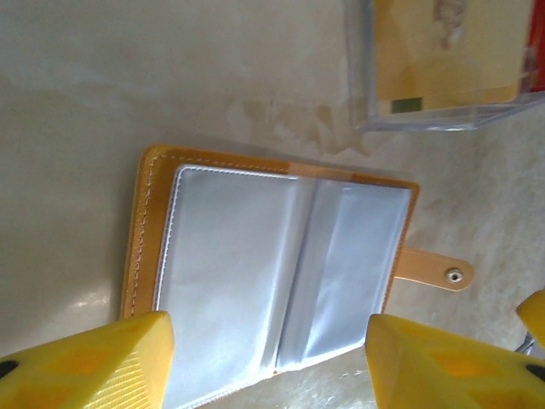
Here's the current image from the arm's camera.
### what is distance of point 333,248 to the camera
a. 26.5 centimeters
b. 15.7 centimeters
b.

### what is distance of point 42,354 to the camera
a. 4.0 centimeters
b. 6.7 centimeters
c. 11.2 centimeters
b.

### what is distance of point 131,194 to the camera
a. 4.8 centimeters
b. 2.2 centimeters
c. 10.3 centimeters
c.

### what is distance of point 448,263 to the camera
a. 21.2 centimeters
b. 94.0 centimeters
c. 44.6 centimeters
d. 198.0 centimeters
a.

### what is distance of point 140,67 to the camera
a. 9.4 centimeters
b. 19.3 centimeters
a.

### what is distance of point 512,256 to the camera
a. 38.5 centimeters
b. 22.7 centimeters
a.

